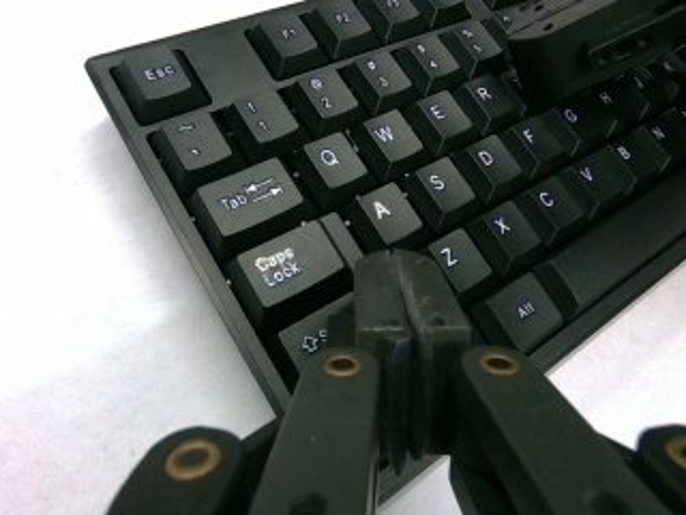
The spot at pixel column 414, row 230 sits 118 mm from the camera.
The distance from the spot at pixel column 594, row 415 to the spot at pixel column 410, row 157 is 89 mm.
The spot at pixel column 594, row 415 sits 129 mm from the camera.
Relative to the camera, the spot at pixel column 410, row 157 sits at a depth of 126 mm.
